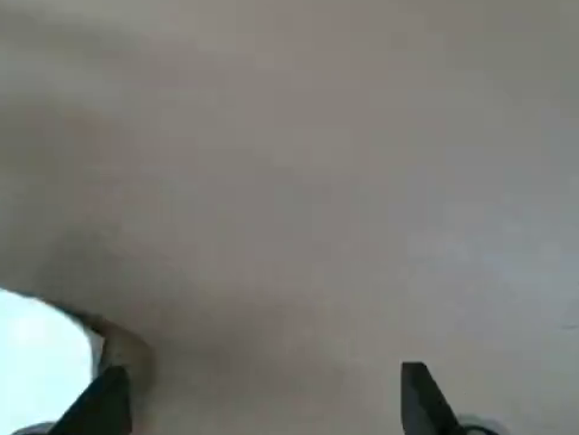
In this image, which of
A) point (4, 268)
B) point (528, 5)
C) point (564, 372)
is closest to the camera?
point (564, 372)

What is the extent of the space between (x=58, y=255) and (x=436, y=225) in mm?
258

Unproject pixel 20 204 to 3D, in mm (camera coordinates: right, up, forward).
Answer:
(-195, 10, 334)

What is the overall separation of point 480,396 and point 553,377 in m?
0.04

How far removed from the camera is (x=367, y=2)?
32.2cm

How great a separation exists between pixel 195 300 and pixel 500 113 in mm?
236

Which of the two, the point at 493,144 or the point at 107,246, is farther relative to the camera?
the point at 107,246

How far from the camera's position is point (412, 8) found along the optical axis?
0.32 m

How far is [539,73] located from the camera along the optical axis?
299 millimetres

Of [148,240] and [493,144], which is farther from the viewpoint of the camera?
[148,240]

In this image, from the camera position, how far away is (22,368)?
29.0 centimetres

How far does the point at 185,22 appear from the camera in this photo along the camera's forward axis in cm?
33.8

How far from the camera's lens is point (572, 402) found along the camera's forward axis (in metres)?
0.27

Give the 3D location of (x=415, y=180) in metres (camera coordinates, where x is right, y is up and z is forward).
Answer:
(0.082, 0.024, 0.300)

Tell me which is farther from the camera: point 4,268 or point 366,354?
point 4,268

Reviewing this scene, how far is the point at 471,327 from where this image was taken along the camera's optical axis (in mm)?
282

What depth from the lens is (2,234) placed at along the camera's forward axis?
0.33 metres

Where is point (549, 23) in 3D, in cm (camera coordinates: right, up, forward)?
(17.5, 13.1, 30.3)

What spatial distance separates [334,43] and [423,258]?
6.30 inches

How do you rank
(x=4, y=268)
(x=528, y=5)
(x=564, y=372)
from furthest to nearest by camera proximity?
(x=4, y=268) → (x=528, y=5) → (x=564, y=372)

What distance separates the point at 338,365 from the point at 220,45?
235 millimetres

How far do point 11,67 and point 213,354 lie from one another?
0.27m

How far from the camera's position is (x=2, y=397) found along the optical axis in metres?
0.29
